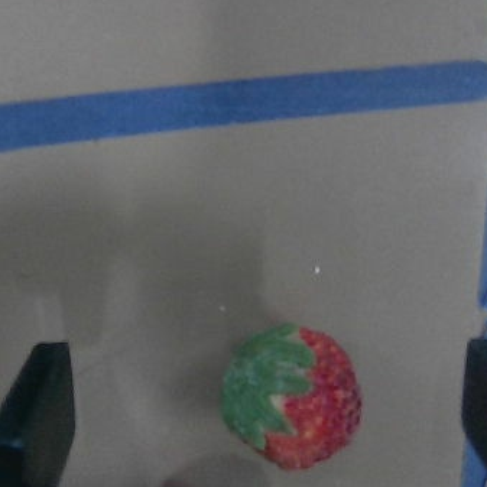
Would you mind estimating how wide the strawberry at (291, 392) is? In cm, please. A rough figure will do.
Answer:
Roughly 3 cm.
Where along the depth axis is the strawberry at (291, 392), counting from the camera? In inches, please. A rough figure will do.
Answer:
Roughly 6 in.
